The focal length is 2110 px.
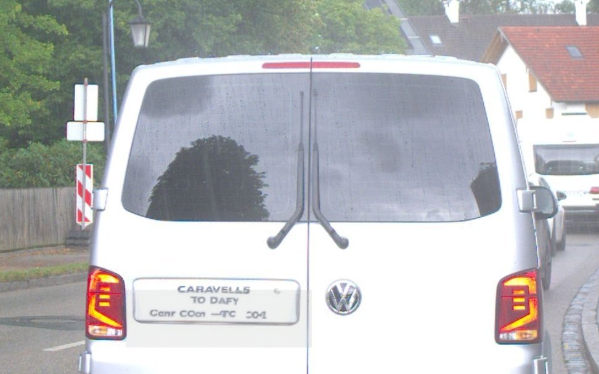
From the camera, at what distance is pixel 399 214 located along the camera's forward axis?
793cm

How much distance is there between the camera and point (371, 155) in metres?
8.02

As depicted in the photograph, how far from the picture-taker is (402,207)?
7866 mm

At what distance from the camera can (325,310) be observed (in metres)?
7.92

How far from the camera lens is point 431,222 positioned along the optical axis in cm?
799

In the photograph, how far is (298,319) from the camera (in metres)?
7.99
